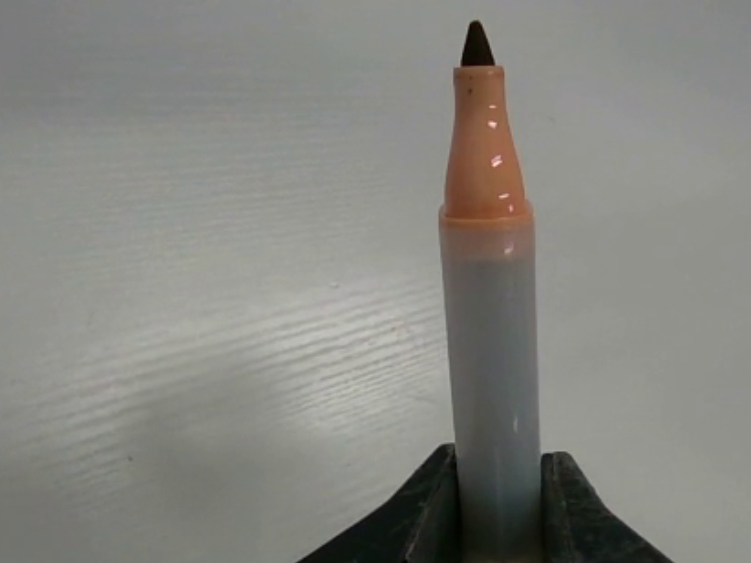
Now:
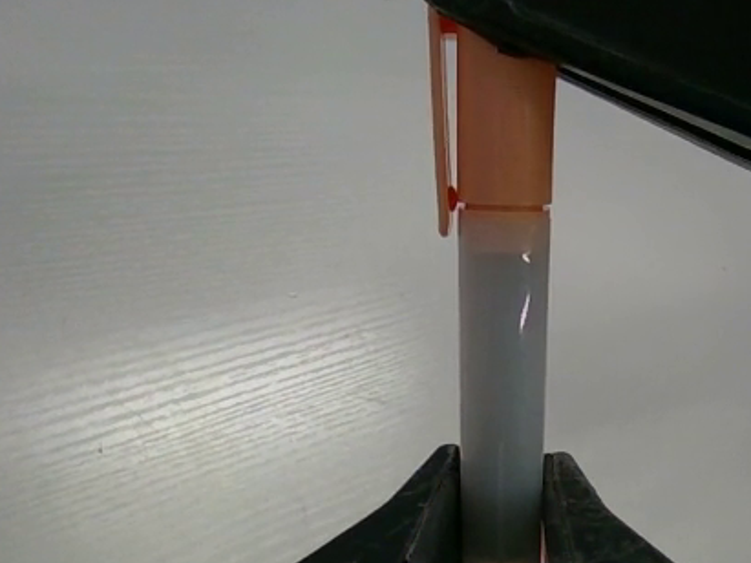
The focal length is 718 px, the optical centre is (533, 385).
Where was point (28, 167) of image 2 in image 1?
[51, 148]
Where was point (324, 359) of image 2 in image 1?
[369, 354]
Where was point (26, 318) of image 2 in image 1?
[50, 314]
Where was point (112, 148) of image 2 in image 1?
[140, 128]
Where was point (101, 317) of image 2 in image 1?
[130, 311]
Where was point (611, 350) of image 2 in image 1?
[672, 341]
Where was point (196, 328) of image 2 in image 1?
[232, 322]
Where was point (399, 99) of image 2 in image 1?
[444, 72]
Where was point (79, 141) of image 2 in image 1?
[105, 120]
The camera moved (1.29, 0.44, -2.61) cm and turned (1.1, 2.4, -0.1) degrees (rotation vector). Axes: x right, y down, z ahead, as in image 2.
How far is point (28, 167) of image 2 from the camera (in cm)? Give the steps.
Same point in image 1: (51, 148)
Lens distortion: too large to triangulate
Estimated depth: about 26.4 cm
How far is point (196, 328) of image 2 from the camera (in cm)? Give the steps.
Same point in image 1: (232, 322)
Lens distortion: small
With the camera's turn undone = (232, 322) rotated by (-1.1, -2.4, 0.1) degrees = (197, 334)
Shift in y = 334 - 328 = 6 px, too small to triangulate
Estimated depth: about 27.4 cm
